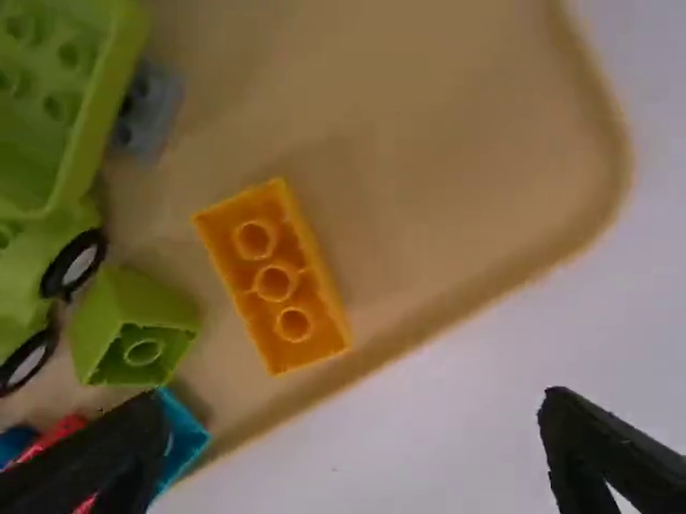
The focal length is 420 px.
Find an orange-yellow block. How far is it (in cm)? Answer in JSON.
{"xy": [258, 238], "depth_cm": 13.5}
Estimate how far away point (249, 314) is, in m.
0.140
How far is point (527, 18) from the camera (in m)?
0.135
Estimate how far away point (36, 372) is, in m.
0.164
